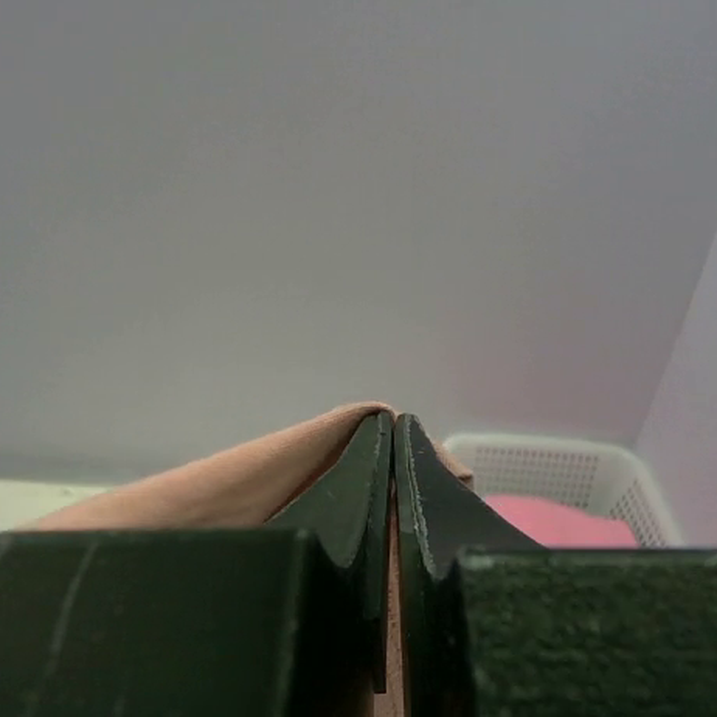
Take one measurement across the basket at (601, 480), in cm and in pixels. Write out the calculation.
Actual size ~ 27.3 cm
Edge pixels: (449, 439), (668, 508)
Apparent size = sqrt((668 - 449)**2 + (508 - 439)**2) = 230 px
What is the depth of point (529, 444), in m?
0.787
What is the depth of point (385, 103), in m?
0.573
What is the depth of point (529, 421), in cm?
78.1
